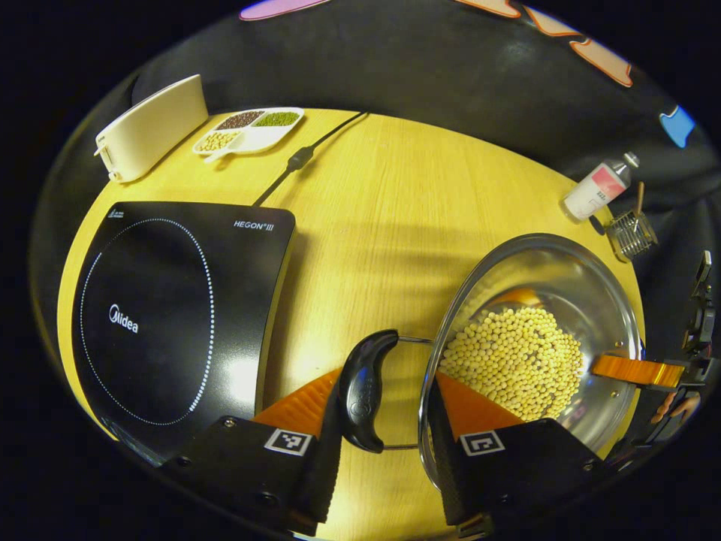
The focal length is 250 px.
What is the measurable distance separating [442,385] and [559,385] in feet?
0.523

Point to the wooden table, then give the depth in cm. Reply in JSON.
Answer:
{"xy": [387, 210], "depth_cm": 23.3}

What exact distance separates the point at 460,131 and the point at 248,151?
0.340 meters

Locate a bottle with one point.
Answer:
(596, 189)

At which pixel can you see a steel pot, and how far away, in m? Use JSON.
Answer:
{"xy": [583, 300], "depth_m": 0.161}

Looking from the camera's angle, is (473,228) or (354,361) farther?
(473,228)

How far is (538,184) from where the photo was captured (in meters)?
0.299

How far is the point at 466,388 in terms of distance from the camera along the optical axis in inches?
4.20

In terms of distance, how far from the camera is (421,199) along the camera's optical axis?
245mm

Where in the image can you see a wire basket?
(632, 234)

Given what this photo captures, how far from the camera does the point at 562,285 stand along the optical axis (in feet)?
0.546

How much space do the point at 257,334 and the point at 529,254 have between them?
197 mm

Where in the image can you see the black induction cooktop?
(162, 315)

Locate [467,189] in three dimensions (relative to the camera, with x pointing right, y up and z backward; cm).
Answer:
(13.0, 11.6, -26.2)

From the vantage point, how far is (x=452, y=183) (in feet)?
0.860

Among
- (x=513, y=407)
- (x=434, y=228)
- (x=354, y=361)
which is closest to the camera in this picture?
(x=354, y=361)

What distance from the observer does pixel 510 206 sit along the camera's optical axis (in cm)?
26.2

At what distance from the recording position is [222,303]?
0.441 feet

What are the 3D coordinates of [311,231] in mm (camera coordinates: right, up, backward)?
(-46, 41, -216)

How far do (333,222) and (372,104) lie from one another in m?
0.275

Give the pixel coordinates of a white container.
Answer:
(151, 128)

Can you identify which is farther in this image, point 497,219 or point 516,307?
point 497,219

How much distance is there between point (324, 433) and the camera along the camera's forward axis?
7.7 centimetres
